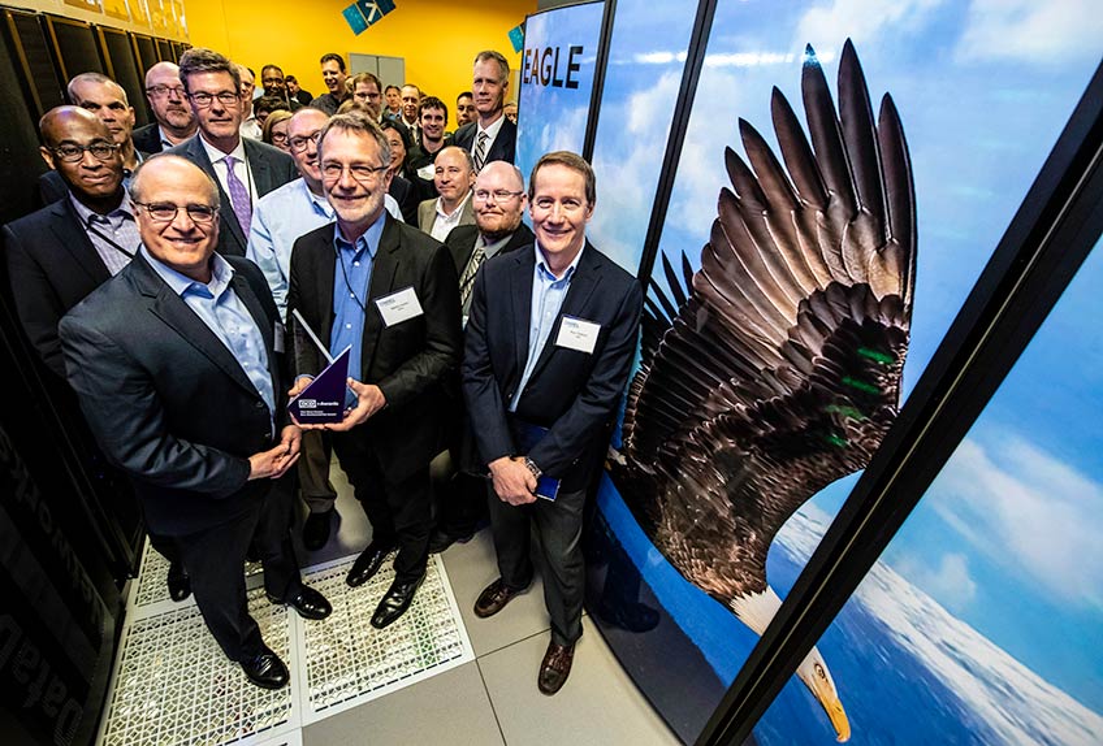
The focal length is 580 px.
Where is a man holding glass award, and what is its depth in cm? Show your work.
Location: (381, 343)
Opposite edges: (350, 113), (405, 608)
Size in the image = sqrt((405 - 350)**2 + (608 - 113)**2) = 498 px
Physical size ~ 166.5 cm
Distance from the camera = focal length * physical size / size in the image = 580 * 166.5 / 498 = 193.9 cm
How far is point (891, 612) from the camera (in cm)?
131.6
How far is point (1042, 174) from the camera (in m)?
1.01
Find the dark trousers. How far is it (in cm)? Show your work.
Location: (229, 564)
Opposite edges: (216, 640), (285, 477)
Size in the image = sqrt((285 - 216)**2 + (640 - 477)**2) = 177 px
Physical size ~ 56.7 cm
Distance from the camera = focal length * physical size / size in the image = 580 * 56.7 / 177 = 185.8 cm
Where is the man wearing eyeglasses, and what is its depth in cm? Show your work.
Location: (195, 404)
Opposite edges: (145, 167), (262, 685)
Size in the image = sqrt((262 - 145)**2 + (685 - 167)**2) = 531 px
Physical size ~ 142.6 cm
Distance from the camera = focal length * physical size / size in the image = 580 * 142.6 / 531 = 155.8 cm
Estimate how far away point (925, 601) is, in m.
1.25
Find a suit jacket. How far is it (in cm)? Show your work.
Location: (174, 395)
Opposite edges: (122, 270), (224, 520)
Size in the image = sqrt((224 - 122)**2 + (520 - 270)**2) = 270 px
Physical size ~ 69.1 cm
Distance from the camera = focal length * physical size / size in the image = 580 * 69.1 / 270 = 148.4 cm
